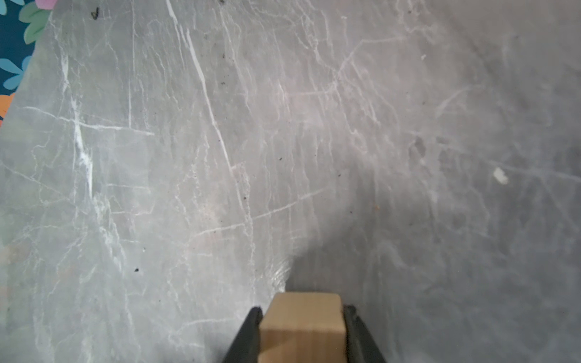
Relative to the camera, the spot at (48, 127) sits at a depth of 6.8 inches.
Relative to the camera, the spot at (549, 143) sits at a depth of 3.3 inches.
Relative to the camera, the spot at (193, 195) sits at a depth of 5.1 inches.
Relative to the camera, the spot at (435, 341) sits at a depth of 3.6 inches.
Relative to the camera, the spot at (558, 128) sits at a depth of 3.3 inches.
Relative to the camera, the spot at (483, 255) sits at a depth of 3.5 inches.
